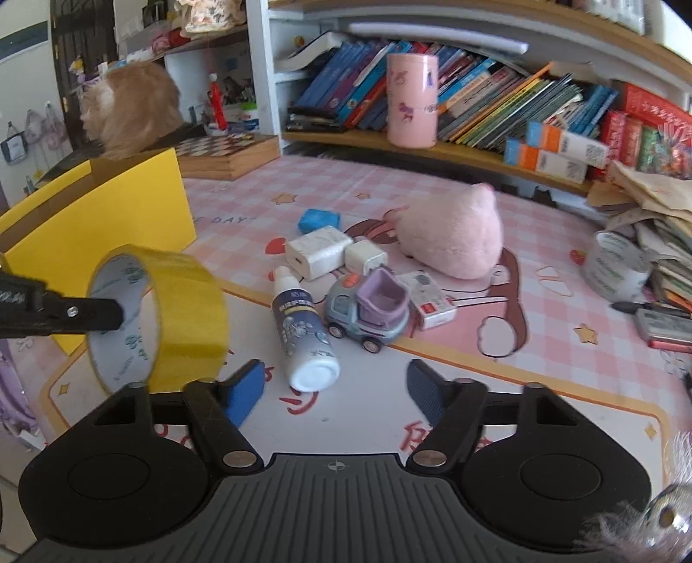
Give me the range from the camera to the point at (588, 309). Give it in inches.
9.6 in
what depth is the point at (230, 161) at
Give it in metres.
0.494 m
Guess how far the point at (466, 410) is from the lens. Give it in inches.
2.9 in
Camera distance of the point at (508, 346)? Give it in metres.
0.223 m
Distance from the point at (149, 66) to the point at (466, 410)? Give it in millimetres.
1015 mm
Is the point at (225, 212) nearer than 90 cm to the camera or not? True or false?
true
